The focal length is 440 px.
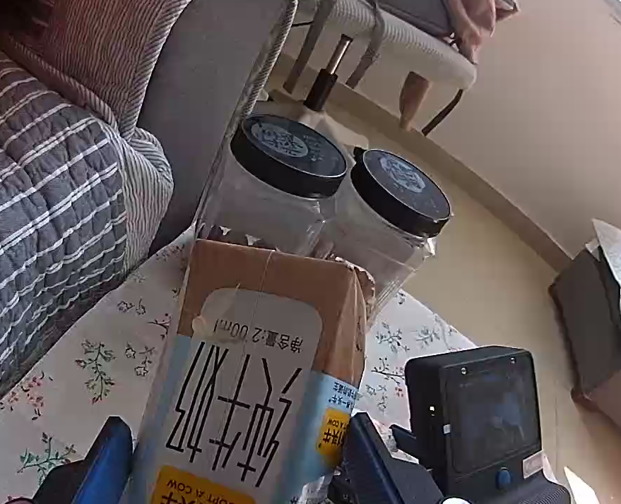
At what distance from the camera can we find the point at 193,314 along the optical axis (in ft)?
0.356

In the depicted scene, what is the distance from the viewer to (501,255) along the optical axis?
1.458 metres

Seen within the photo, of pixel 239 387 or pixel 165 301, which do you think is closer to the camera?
pixel 239 387

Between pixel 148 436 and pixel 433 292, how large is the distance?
3.380 feet

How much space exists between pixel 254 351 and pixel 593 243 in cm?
163.4

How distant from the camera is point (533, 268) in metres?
1.545

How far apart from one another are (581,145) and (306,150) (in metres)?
1.608

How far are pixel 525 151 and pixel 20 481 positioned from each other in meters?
1.811

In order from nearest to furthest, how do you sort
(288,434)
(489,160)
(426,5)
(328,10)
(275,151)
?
(288,434) → (275,151) → (328,10) → (426,5) → (489,160)

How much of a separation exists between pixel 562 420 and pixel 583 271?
1.861 feet

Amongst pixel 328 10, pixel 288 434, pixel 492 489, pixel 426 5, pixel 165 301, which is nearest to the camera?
pixel 288 434

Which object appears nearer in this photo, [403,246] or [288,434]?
[288,434]

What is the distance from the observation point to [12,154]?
0.747 ft

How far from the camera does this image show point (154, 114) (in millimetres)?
318

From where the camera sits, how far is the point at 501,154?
1616 mm

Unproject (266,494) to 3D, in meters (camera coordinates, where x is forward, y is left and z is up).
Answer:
(0.089, 0.009, -0.056)

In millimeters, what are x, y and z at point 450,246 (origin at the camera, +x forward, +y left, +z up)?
(1290, -429, 28)

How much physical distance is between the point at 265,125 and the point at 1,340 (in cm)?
24.9

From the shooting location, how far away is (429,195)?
36.8 centimetres

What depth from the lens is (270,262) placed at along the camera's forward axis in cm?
11.1

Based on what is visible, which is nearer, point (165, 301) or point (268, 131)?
point (268, 131)

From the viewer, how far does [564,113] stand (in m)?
1.429

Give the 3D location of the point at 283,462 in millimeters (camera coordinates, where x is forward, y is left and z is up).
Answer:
(92, 5, -48)
